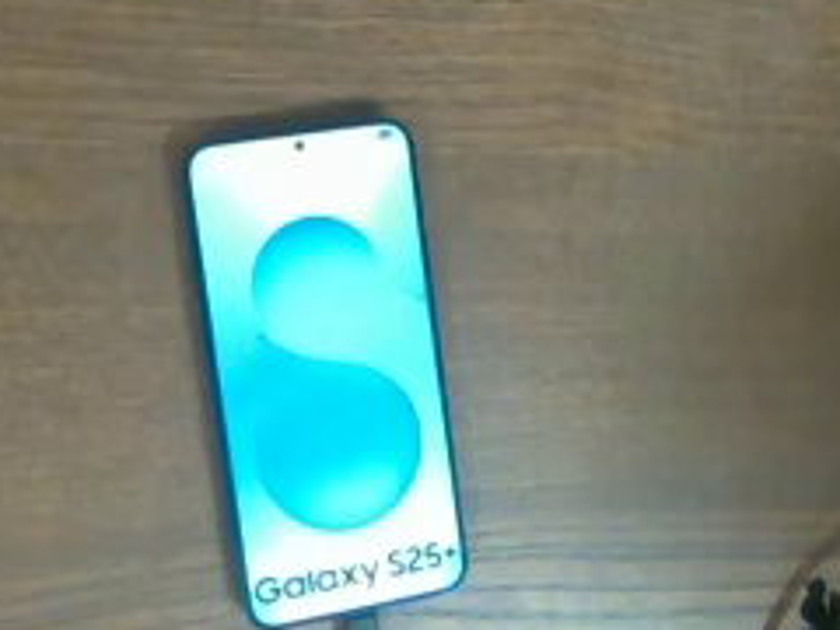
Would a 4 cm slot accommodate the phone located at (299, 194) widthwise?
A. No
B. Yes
A

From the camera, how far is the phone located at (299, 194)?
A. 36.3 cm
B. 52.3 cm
A

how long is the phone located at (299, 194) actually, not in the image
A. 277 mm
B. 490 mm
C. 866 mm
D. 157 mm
D

